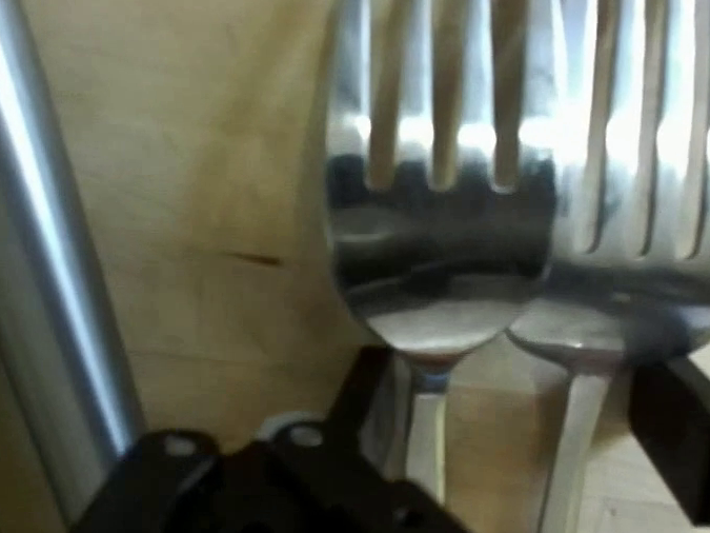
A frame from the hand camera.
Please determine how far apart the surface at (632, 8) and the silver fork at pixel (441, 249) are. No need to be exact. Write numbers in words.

two inches

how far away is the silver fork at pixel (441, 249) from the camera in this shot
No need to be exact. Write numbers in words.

five inches

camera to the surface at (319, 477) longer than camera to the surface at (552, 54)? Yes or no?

no

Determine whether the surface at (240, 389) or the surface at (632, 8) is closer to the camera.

the surface at (632, 8)

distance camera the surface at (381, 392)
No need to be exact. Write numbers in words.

six inches

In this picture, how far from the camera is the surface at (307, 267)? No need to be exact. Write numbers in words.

six inches

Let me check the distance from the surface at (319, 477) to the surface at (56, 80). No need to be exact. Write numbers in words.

three inches

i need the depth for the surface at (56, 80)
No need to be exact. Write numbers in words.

six inches

